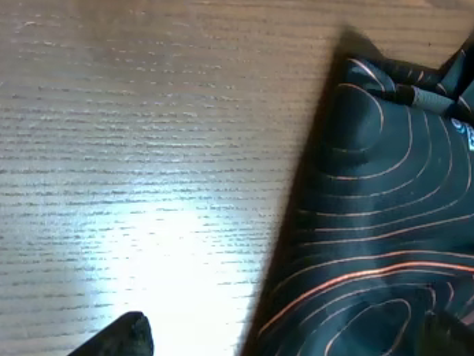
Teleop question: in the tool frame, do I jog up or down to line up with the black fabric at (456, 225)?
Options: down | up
down

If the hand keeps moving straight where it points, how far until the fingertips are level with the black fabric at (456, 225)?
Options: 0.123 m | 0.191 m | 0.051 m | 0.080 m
0.123 m

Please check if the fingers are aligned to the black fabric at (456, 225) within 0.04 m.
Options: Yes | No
No

